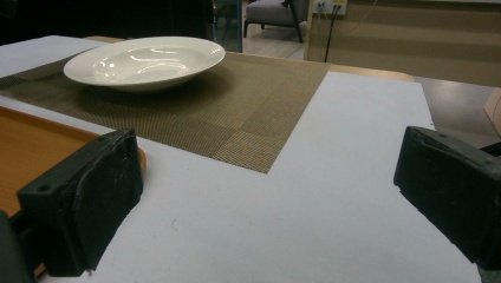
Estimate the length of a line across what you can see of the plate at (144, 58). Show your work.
Physical size ≈ 19.8 cm
Edges: (64, 73), (225, 56)
Size in pixels = √((225 - 64)² + (73 - 56)²) = 162 px
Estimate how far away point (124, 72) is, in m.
0.39
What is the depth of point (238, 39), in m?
2.09
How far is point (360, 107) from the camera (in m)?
0.30
